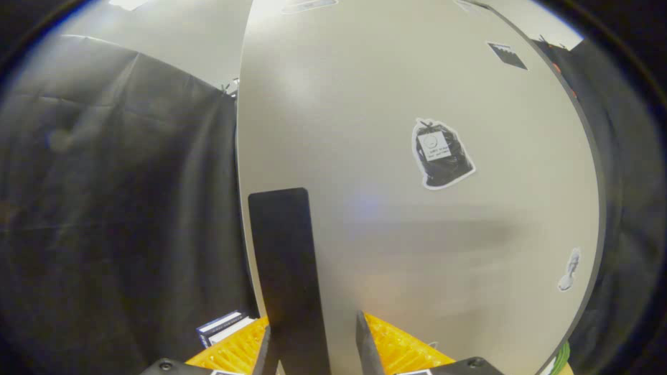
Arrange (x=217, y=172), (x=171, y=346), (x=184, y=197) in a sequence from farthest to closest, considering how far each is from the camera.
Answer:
(x=217, y=172), (x=184, y=197), (x=171, y=346)

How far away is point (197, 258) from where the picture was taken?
0.676m

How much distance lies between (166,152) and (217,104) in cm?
41.5

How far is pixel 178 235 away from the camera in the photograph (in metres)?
0.641

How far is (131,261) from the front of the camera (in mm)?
463

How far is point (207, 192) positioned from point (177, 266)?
339mm

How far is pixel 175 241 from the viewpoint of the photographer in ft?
2.045

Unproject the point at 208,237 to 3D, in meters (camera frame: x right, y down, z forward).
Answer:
(-0.456, 0.194, 0.754)

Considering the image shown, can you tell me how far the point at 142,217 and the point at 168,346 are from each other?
0.476 meters

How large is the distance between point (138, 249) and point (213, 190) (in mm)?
408

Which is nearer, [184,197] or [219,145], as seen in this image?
[184,197]

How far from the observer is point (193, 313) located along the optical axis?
0.568 m

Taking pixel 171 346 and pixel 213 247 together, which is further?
pixel 213 247

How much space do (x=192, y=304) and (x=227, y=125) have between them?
2.858 feet

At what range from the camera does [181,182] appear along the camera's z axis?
70.9cm

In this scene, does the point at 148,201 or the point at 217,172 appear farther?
the point at 217,172

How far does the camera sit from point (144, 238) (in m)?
0.527

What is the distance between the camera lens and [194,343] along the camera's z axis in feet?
1.670

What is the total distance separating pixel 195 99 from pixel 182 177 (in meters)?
0.418

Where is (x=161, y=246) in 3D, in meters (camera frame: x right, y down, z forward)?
(-0.538, 0.189, 0.572)

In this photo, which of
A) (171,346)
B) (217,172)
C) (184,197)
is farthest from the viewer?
(217,172)

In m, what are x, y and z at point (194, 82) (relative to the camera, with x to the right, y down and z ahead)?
(-0.606, -0.576, 0.829)

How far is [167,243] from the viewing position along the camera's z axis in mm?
595
